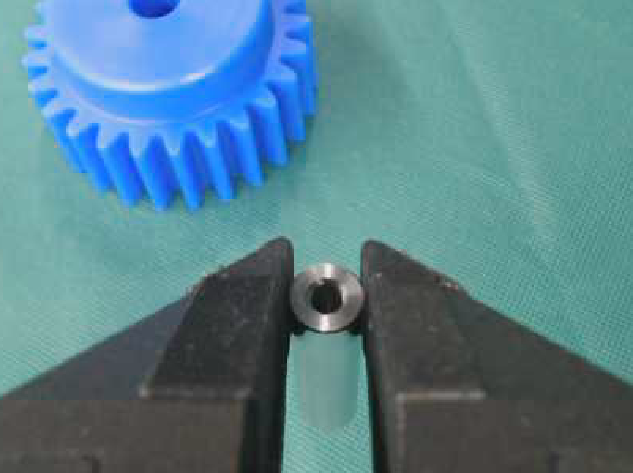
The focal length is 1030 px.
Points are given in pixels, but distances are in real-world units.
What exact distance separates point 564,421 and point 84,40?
0.20 meters

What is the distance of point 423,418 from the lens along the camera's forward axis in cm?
9.6

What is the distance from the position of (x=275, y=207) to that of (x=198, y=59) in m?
0.05

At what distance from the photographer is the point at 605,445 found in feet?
0.28

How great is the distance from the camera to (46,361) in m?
0.27

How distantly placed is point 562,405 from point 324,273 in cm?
5.4

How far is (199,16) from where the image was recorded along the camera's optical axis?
10.33 inches

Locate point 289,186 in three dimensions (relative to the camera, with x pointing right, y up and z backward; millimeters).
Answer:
(-8, 14, -290)

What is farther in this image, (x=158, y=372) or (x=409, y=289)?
(x=409, y=289)

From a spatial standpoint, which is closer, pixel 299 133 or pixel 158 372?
pixel 158 372

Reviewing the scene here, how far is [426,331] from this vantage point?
113 mm

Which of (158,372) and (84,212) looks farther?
(84,212)

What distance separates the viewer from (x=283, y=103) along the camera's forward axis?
27.7 cm

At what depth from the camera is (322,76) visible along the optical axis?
1.009 ft

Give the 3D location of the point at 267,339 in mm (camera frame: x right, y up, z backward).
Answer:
(-6, -12, -121)

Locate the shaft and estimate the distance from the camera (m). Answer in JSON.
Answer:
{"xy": [329, 297], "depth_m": 0.146}

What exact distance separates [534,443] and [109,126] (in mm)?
198

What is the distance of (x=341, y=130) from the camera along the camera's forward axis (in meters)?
0.30
